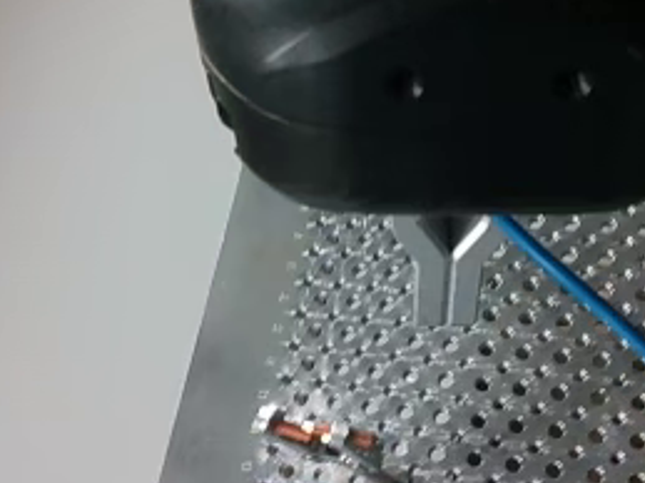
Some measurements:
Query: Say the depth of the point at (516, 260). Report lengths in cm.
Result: Close to 42.5 centimeters.
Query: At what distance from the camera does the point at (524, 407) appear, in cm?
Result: Close to 38.9 centimeters.
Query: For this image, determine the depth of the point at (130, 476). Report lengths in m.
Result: 0.442 meters or so.
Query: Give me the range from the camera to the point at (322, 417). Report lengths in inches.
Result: The point at (322, 417) sits about 16.5 inches away.
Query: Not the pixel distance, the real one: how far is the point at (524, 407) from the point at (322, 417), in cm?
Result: Just about 11.0 centimeters.
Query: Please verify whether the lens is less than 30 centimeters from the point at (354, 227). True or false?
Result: False.
